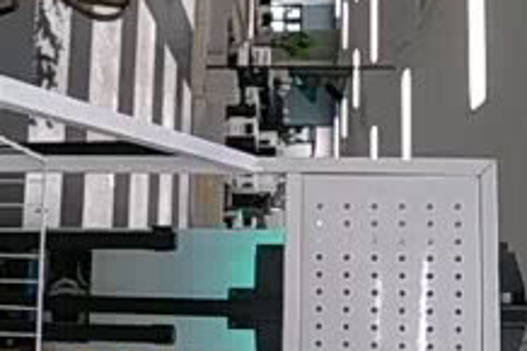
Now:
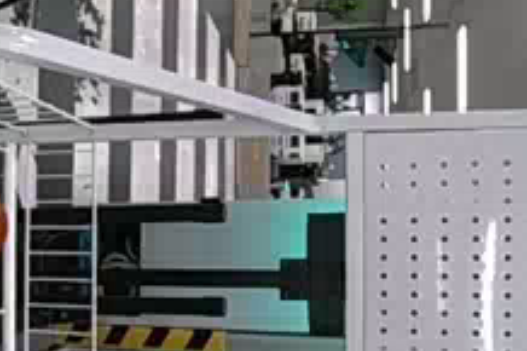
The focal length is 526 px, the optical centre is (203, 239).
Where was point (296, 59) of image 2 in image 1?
[251, 92]
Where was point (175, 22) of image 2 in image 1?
[133, 52]
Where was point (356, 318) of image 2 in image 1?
[293, 349]
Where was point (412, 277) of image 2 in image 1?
[344, 310]
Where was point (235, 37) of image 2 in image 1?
[192, 68]
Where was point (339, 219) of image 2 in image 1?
[281, 253]
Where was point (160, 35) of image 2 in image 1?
[118, 63]
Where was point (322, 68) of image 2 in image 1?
[276, 102]
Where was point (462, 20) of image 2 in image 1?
[407, 64]
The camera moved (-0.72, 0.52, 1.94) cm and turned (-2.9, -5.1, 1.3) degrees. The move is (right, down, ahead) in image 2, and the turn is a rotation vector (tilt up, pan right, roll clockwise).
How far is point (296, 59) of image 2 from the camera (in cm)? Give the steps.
Same point in image 1: (251, 92)
Lens distortion: small
Corrected for the turn = (251, 92) rotated by (2.9, 5.1, -1.3) degrees = (296, 59)
Parallax in x = 296 - 296 = 0 px, too small to triangulate
Depth by eye ≈ 842.6 cm
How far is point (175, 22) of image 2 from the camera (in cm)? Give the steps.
Same point in image 1: (133, 52)
Lens distortion: small
Corrected for the turn = (133, 52) rotated by (2.9, 5.1, -1.3) degrees = (175, 24)
Parallax in y = 24 - 22 = 2 px, too small to triangulate
Depth by eye ≈ 392.3 cm
